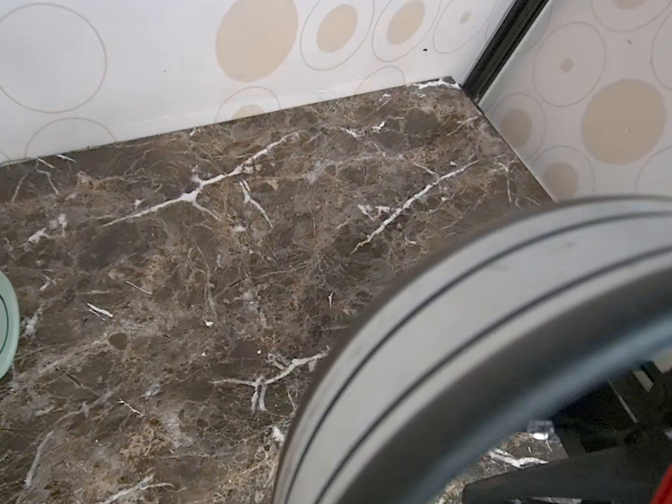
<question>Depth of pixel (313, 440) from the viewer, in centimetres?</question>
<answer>About 7.4 cm</answer>
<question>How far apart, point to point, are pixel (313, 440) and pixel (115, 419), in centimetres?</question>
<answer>About 35.2 cm</answer>
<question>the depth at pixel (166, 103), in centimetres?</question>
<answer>About 52.0 cm</answer>
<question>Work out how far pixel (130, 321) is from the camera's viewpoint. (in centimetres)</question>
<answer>About 40.2 cm</answer>
